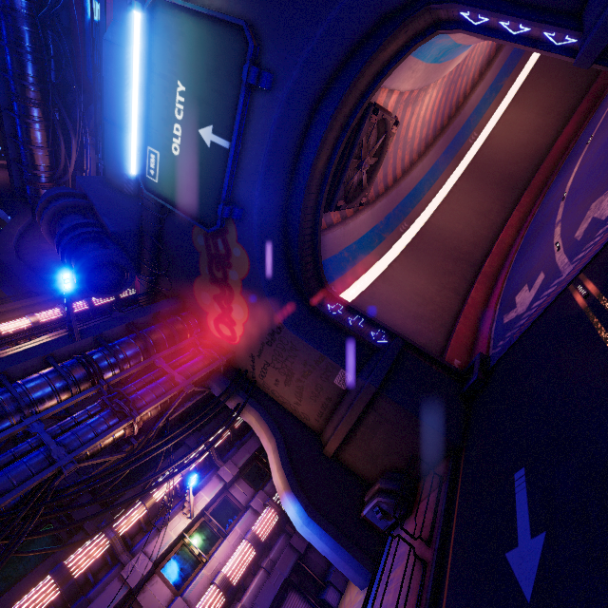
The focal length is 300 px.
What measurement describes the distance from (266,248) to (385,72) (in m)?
9.19

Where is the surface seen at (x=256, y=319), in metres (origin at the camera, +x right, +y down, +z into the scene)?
(-2.43, 0.79, 15.41)

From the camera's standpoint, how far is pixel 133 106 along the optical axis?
13.3 metres

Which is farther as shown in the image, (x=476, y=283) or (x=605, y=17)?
(x=476, y=283)

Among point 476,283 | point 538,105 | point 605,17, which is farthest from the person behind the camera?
point 538,105

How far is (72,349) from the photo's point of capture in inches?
528

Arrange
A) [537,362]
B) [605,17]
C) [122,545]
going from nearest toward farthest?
[605,17] → [537,362] → [122,545]

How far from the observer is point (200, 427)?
18078mm

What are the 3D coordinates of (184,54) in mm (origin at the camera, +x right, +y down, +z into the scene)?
(-4642, -9709, 11836)

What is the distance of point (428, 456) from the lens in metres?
12.3

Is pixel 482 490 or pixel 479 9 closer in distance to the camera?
pixel 482 490

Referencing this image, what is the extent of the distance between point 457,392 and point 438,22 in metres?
15.3

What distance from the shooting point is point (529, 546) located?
5824 millimetres

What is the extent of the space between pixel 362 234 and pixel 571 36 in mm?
14936

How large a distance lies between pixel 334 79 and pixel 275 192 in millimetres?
5006

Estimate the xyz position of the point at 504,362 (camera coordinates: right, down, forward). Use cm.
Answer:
(834, 243, 1262)

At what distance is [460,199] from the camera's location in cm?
3138

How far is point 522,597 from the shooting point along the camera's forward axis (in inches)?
209

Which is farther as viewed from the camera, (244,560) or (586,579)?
(244,560)

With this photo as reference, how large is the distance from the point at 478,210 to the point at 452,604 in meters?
32.1

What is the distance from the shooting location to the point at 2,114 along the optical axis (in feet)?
98.2

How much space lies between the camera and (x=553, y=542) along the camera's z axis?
5395 millimetres

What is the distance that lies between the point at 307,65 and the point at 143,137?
8547 millimetres
